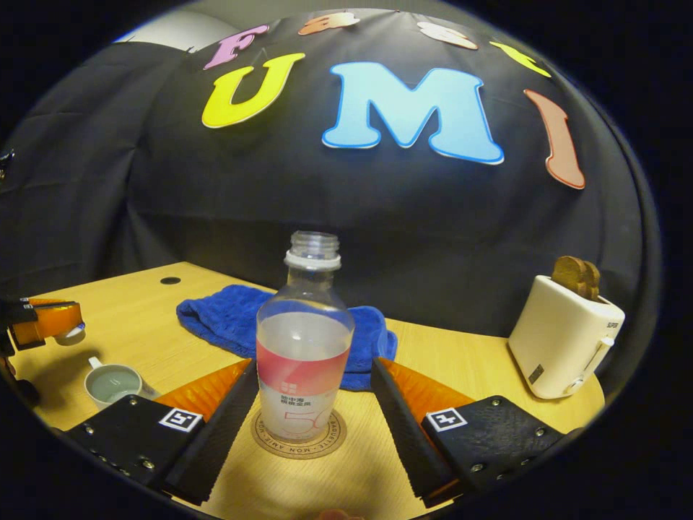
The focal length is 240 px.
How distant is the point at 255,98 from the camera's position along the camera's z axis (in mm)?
436

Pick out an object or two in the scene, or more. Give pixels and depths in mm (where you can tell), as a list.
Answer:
- pale wooden table (472, 368): 279 mm
- water bottle (304, 347)

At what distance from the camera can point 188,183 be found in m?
0.56

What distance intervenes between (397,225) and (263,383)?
36.4 centimetres

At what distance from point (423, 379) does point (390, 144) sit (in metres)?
0.42

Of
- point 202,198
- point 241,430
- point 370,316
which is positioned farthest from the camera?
point 202,198

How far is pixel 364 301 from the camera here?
0.47 meters

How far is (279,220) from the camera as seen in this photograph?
491mm

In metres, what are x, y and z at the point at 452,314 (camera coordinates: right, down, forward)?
(0.212, 0.118, 0.411)

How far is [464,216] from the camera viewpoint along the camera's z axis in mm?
369

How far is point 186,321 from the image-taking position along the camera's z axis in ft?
0.99

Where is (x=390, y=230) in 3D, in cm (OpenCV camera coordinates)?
(8.2, -6.1, 42.0)

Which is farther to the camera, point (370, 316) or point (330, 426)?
point (370, 316)

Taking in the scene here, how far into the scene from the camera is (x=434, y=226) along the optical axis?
0.39 meters

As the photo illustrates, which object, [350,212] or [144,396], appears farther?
[350,212]

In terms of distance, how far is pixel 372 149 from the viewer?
39.3cm

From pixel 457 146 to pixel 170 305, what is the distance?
2.194 ft

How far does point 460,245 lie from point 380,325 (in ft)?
0.72
